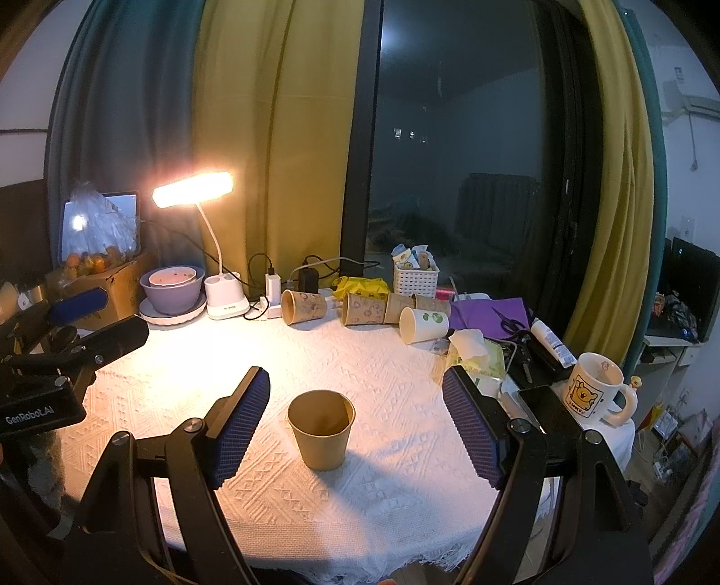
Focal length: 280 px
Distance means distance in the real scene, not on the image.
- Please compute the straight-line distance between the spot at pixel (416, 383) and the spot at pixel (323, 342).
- Approximately 19.8 cm
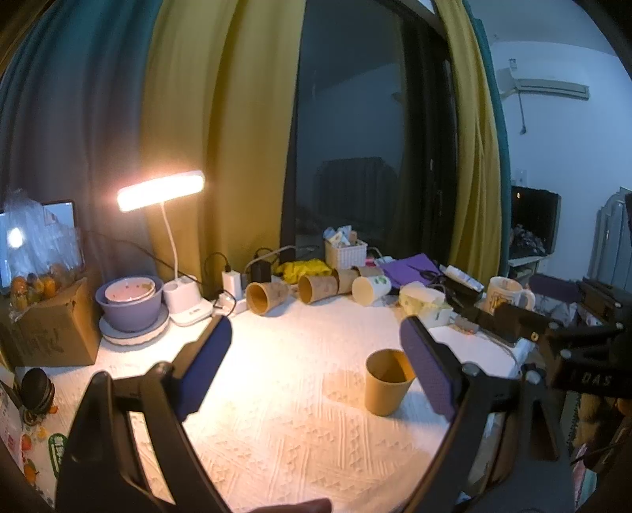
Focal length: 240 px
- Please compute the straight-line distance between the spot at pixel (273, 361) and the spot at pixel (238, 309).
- Approximately 19.0 cm
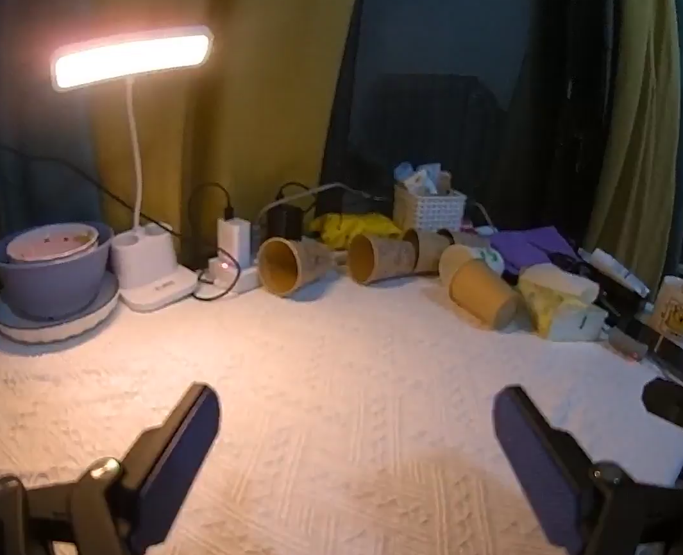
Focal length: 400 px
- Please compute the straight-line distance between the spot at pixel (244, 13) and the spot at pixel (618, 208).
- Approximately 112.9 cm
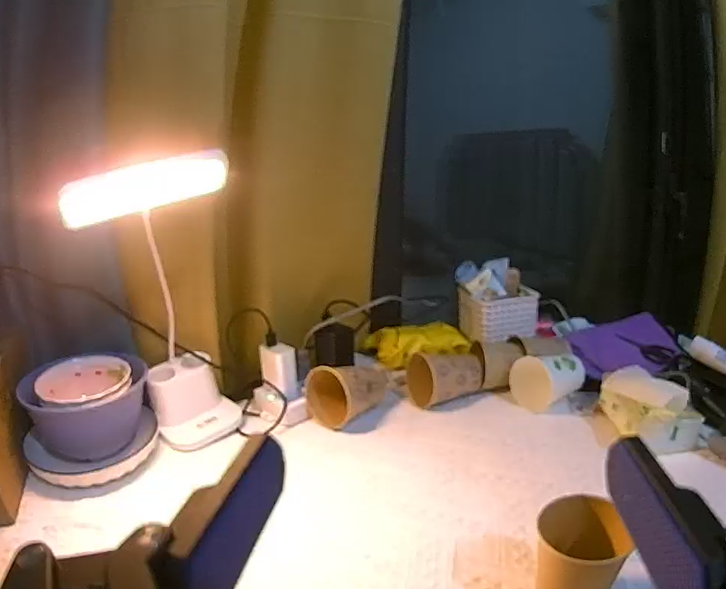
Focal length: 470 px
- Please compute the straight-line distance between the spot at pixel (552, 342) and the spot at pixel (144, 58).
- Approximately 63.3 cm
